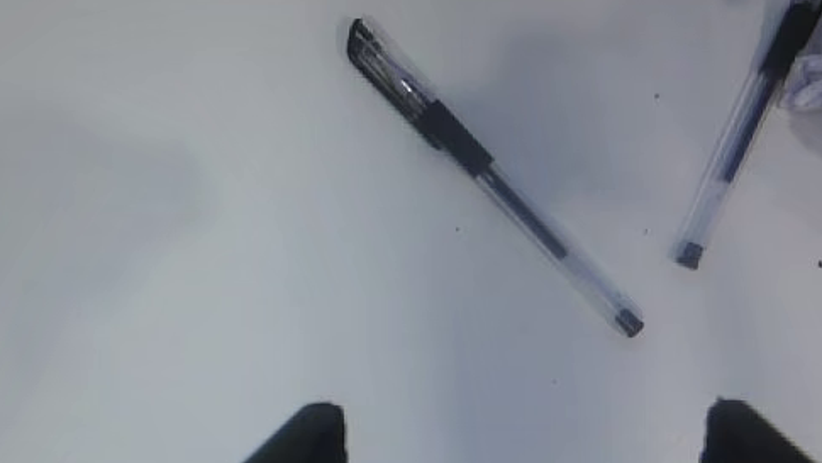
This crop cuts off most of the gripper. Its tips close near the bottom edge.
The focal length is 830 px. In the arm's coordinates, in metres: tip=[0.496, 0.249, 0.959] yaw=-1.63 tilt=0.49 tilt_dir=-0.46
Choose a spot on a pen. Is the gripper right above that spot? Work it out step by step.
Pen: at (380, 61)
Spot straight below the gripper: (415, 367)
Gap right in the picture ≈ -0.015 m
Gap up in the picture ≈ 0.108 m
Picture right, in the arm's axes = (cos(yaw), sin(yaw)) = (cos(-1.63), sin(-1.63)) = (-0.059, -0.998)
Picture up, in the arm's axes = (-sin(yaw), cos(yaw)) = (0.998, -0.059)
Move = gap right · picture right + gap up · picture up = -0.015 · (-0.059, -0.998) + 0.108 · (0.998, -0.059) = (0.109, 0.009) m
Goal = tip + move = (0.496, 0.249) + (0.109, 0.009) = (0.605, 0.258) m
Distance to move = √(0.109² + 0.009²) = 0.109 m
Lined up (within 0.02 m)? 0.109 ≥ 0.02, so no
